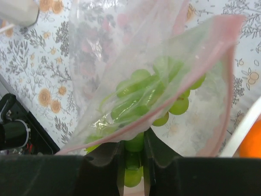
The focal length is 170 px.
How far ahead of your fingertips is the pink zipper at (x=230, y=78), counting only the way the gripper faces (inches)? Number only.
4.0
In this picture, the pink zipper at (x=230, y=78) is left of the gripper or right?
right
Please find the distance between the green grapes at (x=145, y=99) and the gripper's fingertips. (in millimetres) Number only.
37
